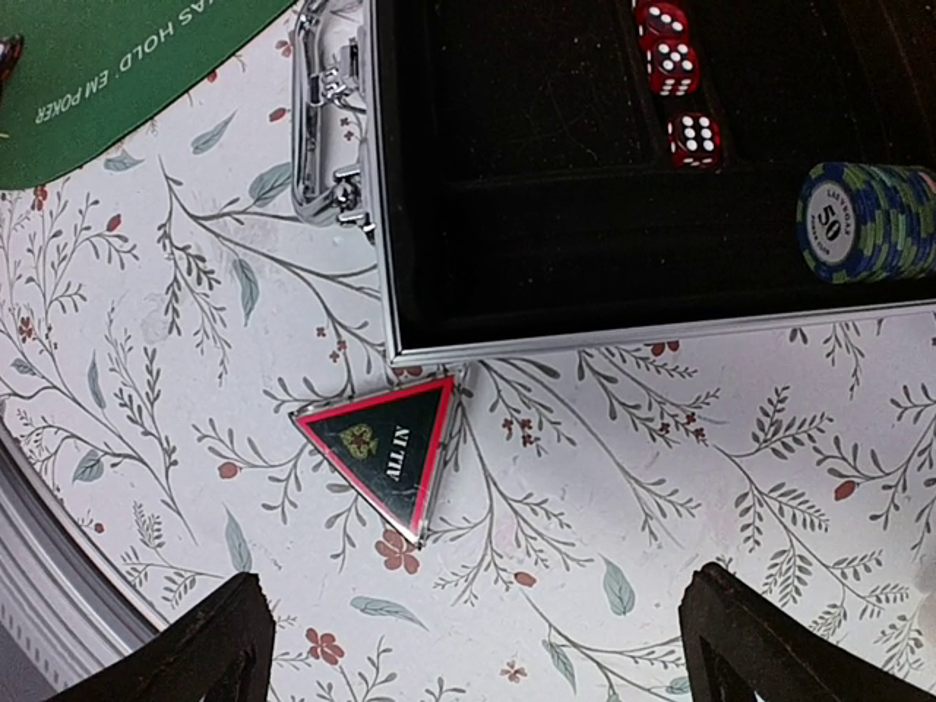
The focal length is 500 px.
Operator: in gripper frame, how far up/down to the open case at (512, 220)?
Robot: Move 5.7 cm up.
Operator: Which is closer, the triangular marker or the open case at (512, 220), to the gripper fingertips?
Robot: The triangular marker is the closer one.
